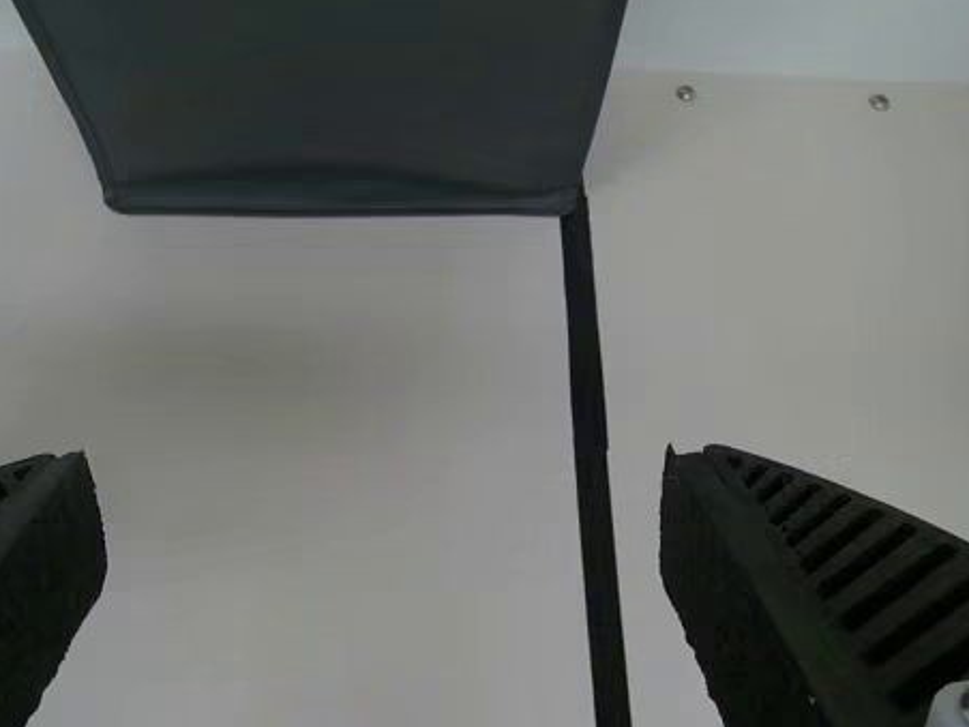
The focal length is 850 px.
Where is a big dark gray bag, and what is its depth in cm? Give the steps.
Location: (251, 56)
Endpoints: (48, 60), (609, 60)
Size in the image = 609 - 48 = 561 px
Actual size ≈ 28.4 cm
Distance = focal length · actual size / size in the image = 850 · 28.4 / 561 = 43.0 cm
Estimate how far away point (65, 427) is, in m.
0.462
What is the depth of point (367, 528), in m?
0.447
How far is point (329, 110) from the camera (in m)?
0.451
